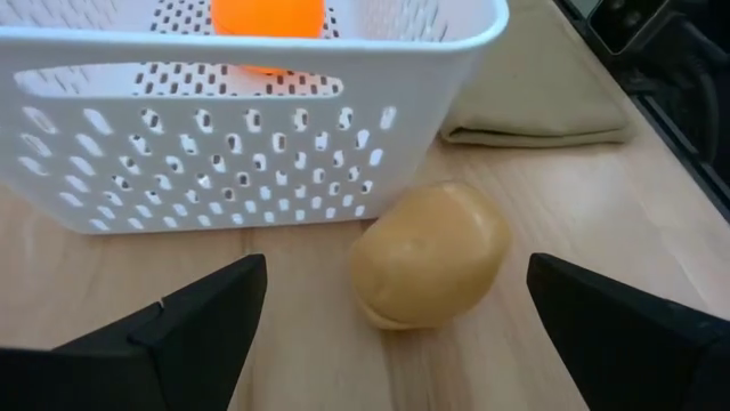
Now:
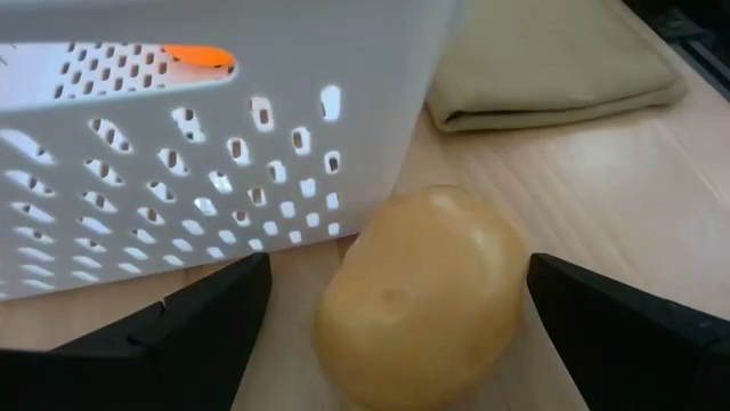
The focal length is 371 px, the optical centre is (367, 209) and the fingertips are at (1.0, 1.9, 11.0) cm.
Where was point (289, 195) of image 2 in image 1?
[338, 178]
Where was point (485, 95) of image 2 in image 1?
[482, 117]
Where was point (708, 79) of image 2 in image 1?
[654, 126]
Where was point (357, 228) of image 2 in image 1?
[376, 213]
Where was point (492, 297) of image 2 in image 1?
[483, 258]
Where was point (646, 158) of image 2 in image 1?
[599, 180]
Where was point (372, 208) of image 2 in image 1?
[391, 196]
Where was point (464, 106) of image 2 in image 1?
[465, 124]
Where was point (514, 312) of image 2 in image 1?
[493, 273]
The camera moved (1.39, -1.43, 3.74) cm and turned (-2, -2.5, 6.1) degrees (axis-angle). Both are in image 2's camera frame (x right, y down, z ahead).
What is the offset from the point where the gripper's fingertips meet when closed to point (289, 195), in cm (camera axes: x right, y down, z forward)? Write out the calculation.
Match in image 1: (338, 178)
Lens distortion: small
Without the rotation = (338, 178) rotated by (2, 2.5, -6.1) degrees = (350, 167)
Parallax in x = 350 - 289 = 61 px
Pixels from centre = 350 - 367 = -17 px
Depth = (focal length × move right - pixels from centre × move ahead) / parallax = (371 × 1.39 - (-17) × 3.74) / 61 = (515.69 - (-63.58)) / 61 = 579.27 / 61 = 9.5 cm
Right of the camera = (x - centre x) × depth / focal length = (289 - 367) × 9.5 / 371 = -2.0 cm
Down from the camera = (y - centre y) × depth / focal length = (195 - 209) × 9.5 / 371 = -0.4 cm
From the fingertips = (right, down, depth) - fingertips = (-2.0, -0.4, 9.5) - (1.0, 1.9, 11.0) = (-3.0, -2.3, -1.5) cm
Is that point where the fingertips would close? no
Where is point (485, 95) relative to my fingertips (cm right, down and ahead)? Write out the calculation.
Match in image 1: (482, 117)
Lens distortion: small
Without the rotation = (482, 117) rotated by (2, 2.5, -6.1) degrees = (490, 89)
Parallax in y = 89 - 95 = -6 px, too small to triangulate
Estimated depth ≈ 14.6 cm
Right of the camera = (x - centre x) × depth / focal length = (485 - 367) × 14.6 / 371 = 4.6 cm
Down from the camera = (y - centre y) × depth / focal length = (95 - 209) × 14.6 / 371 = -4.5 cm
From the fingertips = (right, down, depth) - fingertips = (4.6, -4.5, 14.6) - (1.0, 1.9, 11.0) = (3.6, -6.4, 3.6) cm
Is that point where the fingertips would close? no
